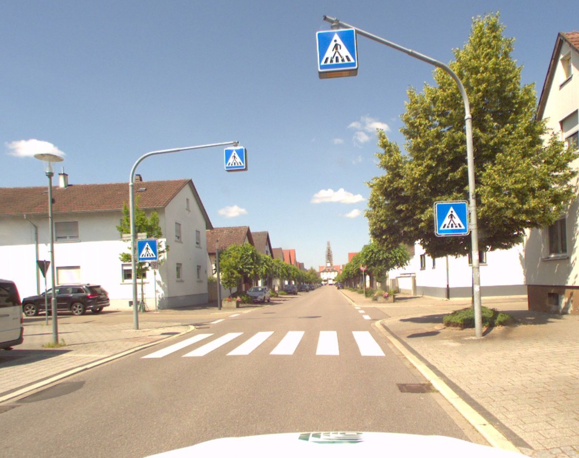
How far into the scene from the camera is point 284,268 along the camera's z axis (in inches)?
2335

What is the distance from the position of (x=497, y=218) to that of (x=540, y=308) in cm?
527

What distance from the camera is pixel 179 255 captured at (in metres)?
29.0

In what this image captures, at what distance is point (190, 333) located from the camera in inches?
539

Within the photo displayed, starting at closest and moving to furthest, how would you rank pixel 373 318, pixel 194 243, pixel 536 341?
pixel 536 341, pixel 373 318, pixel 194 243

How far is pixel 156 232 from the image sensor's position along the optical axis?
83.9 feet

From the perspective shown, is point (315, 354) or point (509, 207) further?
point (509, 207)

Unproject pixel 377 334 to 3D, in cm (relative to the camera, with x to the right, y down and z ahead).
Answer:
(263, 309, 1119)

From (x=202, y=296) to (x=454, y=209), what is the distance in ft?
88.1

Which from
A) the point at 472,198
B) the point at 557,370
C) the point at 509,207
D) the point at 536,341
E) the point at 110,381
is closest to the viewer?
the point at 557,370

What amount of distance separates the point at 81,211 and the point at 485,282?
26183mm

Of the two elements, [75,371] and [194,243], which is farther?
[194,243]

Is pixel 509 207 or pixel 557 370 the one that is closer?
pixel 557 370

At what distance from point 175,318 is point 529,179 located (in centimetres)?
1647

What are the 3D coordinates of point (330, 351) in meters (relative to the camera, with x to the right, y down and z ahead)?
(0.93, 2.72, 8.53)

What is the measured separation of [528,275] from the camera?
13.8 meters

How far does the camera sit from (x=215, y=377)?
6466 millimetres

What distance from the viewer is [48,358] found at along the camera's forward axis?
932 centimetres

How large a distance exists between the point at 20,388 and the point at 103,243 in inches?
876

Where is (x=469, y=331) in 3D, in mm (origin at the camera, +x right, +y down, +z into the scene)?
(4782, 2666, 9809)

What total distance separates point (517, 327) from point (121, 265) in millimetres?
24441

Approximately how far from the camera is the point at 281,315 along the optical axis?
19332 millimetres

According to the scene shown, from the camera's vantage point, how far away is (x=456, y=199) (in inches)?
427
